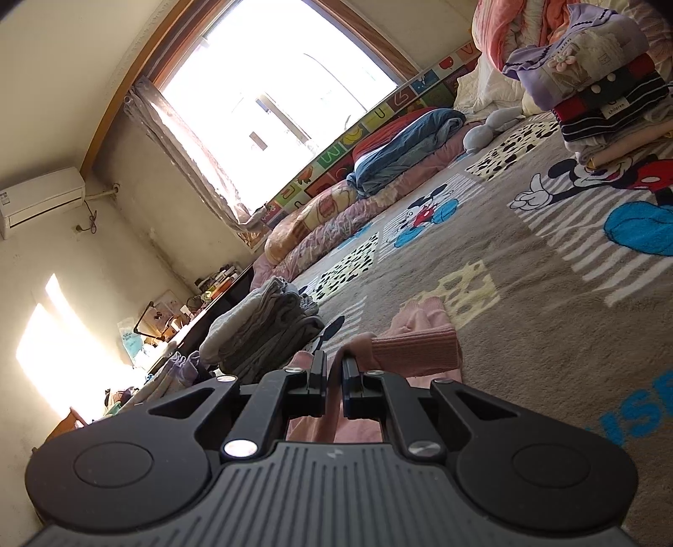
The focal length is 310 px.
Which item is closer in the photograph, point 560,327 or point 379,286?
point 560,327

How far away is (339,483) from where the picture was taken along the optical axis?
47 mm

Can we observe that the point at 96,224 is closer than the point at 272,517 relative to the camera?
No

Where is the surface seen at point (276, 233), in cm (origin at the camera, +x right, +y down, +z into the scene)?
(-30.4, -27.4, 168.6)

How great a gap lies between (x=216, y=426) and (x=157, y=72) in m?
2.558

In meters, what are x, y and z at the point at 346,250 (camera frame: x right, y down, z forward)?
(0.053, -0.119, 1.132)

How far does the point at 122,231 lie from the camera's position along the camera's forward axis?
2130 millimetres

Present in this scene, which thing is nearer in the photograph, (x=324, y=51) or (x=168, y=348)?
(x=168, y=348)

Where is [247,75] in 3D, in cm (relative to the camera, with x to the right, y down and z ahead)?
(-54.4, -134.7, 165.1)

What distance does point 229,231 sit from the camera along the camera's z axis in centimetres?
208.8

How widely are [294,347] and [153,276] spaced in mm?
2042

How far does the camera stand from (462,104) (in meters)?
1.163

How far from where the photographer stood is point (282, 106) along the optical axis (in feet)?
5.629

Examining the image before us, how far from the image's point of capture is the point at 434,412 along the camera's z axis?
0.076 m

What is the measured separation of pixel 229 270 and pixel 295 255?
775 mm

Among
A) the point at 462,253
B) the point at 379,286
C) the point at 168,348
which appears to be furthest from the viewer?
the point at 168,348

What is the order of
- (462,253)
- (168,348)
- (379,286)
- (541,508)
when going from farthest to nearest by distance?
(168,348)
(379,286)
(462,253)
(541,508)

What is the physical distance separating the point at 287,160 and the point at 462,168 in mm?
1248

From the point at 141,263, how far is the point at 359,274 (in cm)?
210.0

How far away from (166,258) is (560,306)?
2645 millimetres

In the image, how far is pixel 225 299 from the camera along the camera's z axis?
1.875 m

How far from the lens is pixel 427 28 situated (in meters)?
1.259

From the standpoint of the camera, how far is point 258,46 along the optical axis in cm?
155.8
